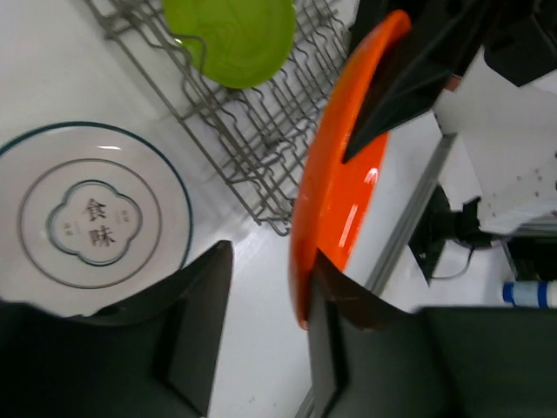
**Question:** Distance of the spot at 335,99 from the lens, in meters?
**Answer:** approx. 0.118m

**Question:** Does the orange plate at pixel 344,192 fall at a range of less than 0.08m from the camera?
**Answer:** no

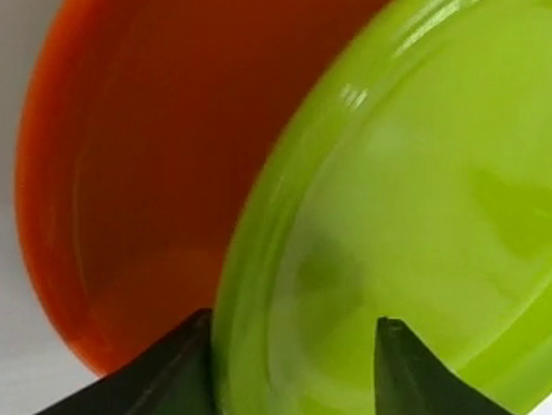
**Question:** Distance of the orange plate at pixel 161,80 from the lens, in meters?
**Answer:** approx. 0.137m

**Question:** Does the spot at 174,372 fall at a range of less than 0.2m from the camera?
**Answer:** yes

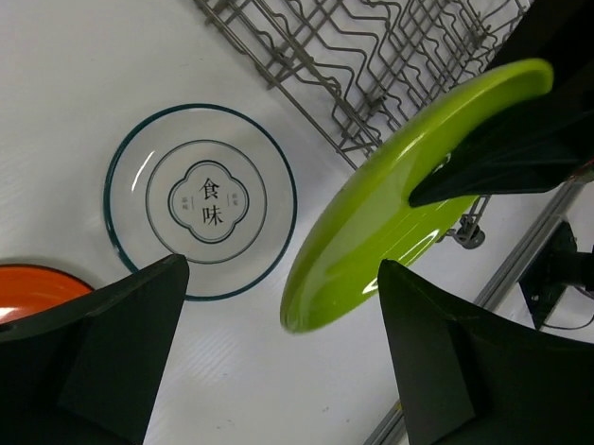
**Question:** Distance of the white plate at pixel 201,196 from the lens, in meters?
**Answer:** approx. 0.351m

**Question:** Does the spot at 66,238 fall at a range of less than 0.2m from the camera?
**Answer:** no

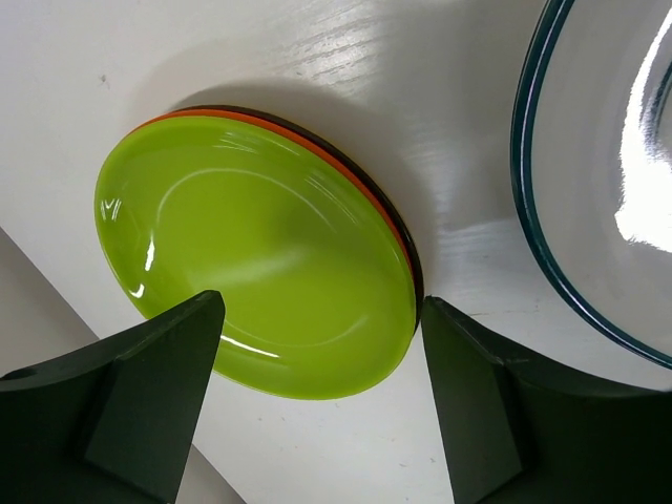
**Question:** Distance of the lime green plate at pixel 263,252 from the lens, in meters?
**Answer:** approx. 0.183m

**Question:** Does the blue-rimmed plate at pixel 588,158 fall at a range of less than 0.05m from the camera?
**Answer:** no

